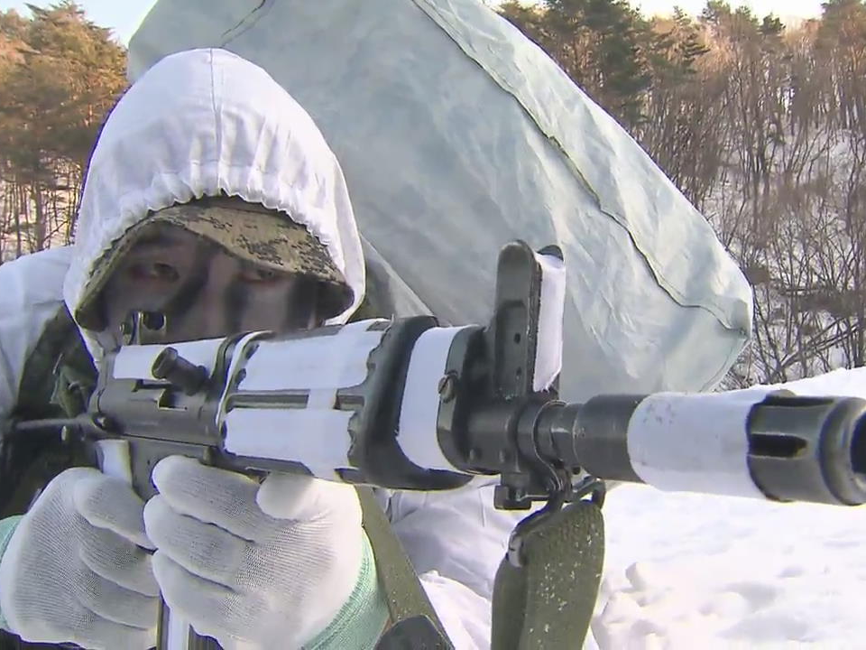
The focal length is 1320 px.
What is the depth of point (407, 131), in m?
1.471
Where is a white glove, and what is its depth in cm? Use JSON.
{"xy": [69, 567], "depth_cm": 108.1}
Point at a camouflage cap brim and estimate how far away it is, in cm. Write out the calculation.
Position in the image: (234, 238)
Endpoints: (98, 262), (319, 243)
Span in pixels = sqrt((319 - 98)^2 + (262 - 243)^2) = 222 px
True span: about 18.6 cm
Depth = focal length * true span / span in pixels = 1320 * 18.6 / 222 = 110.6 cm
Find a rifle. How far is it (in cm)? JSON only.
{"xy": [470, 422], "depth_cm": 78.6}
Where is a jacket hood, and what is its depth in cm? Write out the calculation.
Position in the image: (211, 157)
Endpoints: (91, 160), (338, 164)
Span in pixels = sqrt((338 - 91)^2 + (164 - 160)^2) = 247 px
True span: about 21.5 cm
Depth = focal length * true span / span in pixels = 1320 * 21.5 / 247 = 114.9 cm
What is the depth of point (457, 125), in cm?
147.3
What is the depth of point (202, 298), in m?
1.106
